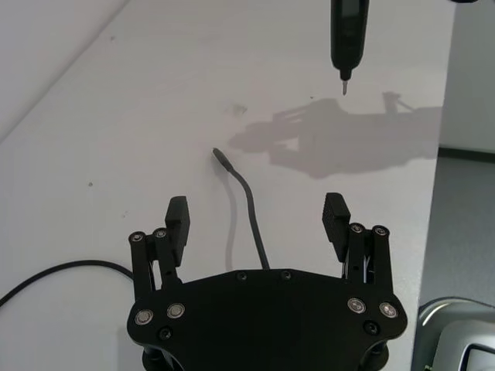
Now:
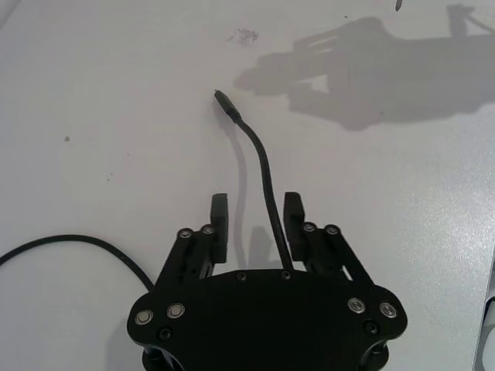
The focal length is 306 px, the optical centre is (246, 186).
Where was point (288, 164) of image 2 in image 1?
[269, 203]
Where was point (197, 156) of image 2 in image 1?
[198, 197]
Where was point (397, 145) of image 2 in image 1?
[350, 189]
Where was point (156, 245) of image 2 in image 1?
hidden
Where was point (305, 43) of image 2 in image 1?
[281, 116]
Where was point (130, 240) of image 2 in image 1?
hidden
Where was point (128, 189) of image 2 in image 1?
[141, 223]
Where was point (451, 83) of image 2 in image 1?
[388, 145]
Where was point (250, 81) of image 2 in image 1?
[239, 142]
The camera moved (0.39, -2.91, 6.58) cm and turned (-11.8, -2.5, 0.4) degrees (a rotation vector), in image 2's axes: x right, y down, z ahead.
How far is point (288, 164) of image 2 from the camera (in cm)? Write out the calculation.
Same point in image 1: (269, 203)
Lens distortion: small
Without the rotation = (269, 203) rotated by (11.8, 2.5, -0.4) degrees = (283, 139)
Disparity in y = 139 − 164 = -25 px
Pixels from centre = 139 − 186 = -47 px
Depth = (focal length × move down − pixels from centre × move ahead) / disparity = (306 × (-2.91) − (-47) × 6.58) / (-25) = (-890.46 − (-309.26)) / (-25) = -581.2 / (-25) = 23.2 cm
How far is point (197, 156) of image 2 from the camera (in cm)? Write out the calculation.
Same point in image 1: (198, 197)
Lens distortion: small
Without the rotation = (198, 197) rotated by (11.8, 2.5, -0.4) degrees = (211, 134)
Disparity in y = 134 − 156 = -22 px
Pixels from centre = 134 − 186 = -52 px
Depth = (focal length × move down − pixels from centre × move ahead) / disparity = (306 × (-2.91) − (-52) × 6.58) / (-22) = (-890.46 − (-342.16)) / (-22) = -548.3 / (-22) = 24.9 cm
